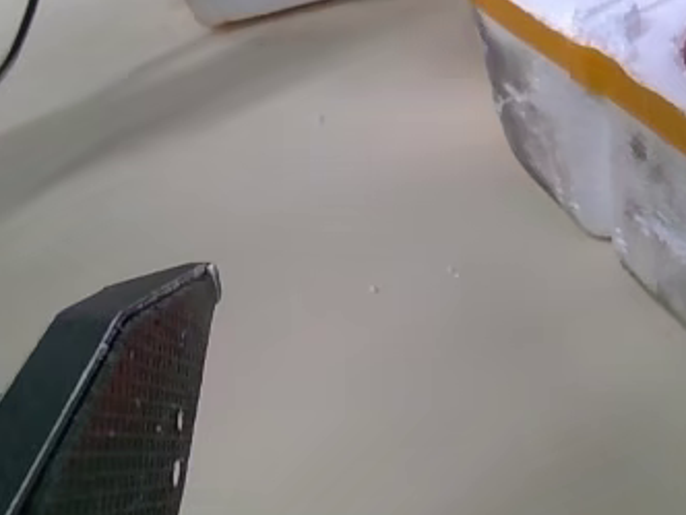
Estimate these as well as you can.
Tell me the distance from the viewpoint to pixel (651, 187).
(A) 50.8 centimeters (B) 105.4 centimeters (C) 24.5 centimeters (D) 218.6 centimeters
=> (C) 24.5 centimeters
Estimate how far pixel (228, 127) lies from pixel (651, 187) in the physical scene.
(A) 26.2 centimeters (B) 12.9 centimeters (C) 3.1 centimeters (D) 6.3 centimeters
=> (A) 26.2 centimeters
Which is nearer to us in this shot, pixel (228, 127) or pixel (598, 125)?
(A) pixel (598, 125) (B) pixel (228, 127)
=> (A) pixel (598, 125)
